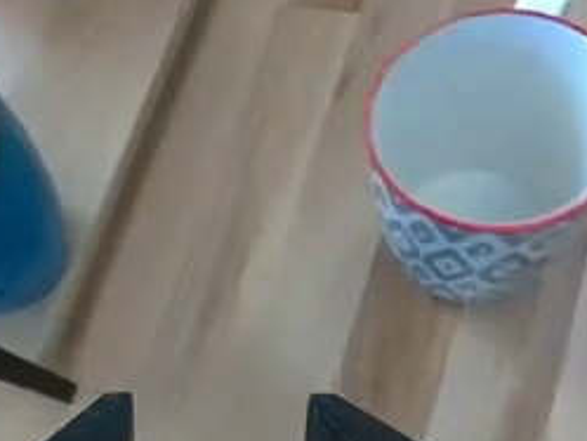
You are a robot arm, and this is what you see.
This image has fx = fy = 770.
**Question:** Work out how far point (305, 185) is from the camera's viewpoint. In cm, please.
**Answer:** 38.6 centimetres

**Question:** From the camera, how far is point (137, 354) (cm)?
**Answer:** 35.8 centimetres

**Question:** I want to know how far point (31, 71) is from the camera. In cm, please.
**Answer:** 38.0 centimetres

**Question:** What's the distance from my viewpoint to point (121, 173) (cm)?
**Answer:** 35.6 centimetres

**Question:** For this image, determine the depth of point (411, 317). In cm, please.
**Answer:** 35.3 centimetres

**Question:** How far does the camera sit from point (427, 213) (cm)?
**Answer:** 26.1 centimetres

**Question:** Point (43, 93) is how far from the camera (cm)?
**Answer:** 37.3 centimetres

